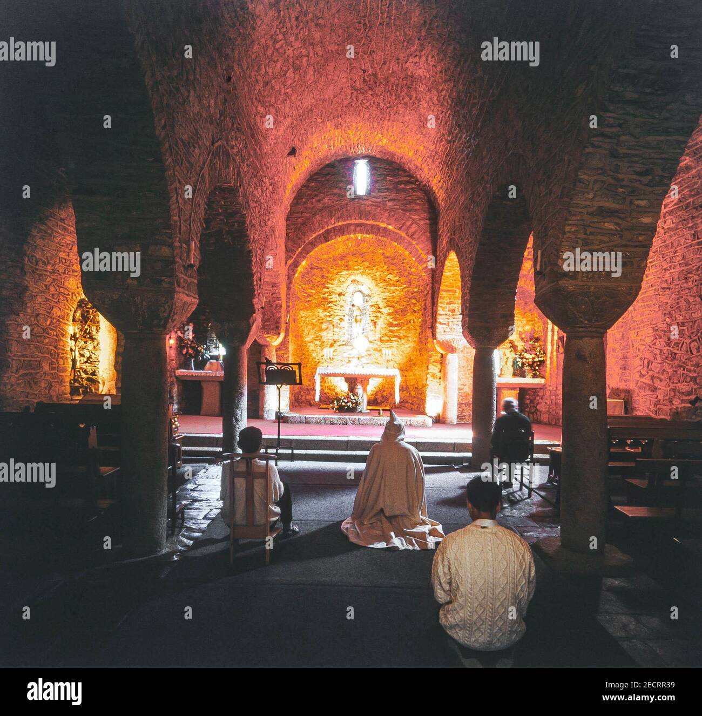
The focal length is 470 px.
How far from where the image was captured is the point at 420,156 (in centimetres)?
1209

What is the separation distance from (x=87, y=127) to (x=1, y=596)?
4.20 metres

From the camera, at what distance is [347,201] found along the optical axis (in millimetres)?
13883

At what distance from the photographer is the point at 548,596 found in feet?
13.5

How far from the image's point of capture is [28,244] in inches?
317

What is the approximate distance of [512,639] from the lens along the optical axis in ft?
9.25

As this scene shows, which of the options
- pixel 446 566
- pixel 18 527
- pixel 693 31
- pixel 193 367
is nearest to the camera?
pixel 446 566

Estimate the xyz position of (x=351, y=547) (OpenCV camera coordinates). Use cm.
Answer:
(1, 205, 512)

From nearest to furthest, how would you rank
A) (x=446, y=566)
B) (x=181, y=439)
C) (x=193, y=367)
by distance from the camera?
(x=446, y=566) < (x=181, y=439) < (x=193, y=367)

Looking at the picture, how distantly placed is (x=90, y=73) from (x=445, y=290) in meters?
9.69

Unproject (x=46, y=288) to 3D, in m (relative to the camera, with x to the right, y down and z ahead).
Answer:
(-5.49, -1.26, 8.52)

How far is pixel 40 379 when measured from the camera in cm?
855

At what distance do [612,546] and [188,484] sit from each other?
6015 millimetres

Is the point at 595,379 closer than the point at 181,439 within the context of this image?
Yes

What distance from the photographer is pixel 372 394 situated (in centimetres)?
1573

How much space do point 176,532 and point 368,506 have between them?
7.41 ft

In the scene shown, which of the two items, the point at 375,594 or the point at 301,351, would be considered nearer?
the point at 375,594

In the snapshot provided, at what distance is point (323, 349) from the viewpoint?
53.4 feet

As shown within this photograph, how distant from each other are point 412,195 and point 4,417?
11.5 metres

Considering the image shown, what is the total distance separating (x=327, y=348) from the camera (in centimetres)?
1628

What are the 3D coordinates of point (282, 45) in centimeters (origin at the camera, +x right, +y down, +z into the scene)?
(-113, -520, 786)

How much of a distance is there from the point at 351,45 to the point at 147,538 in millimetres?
8845
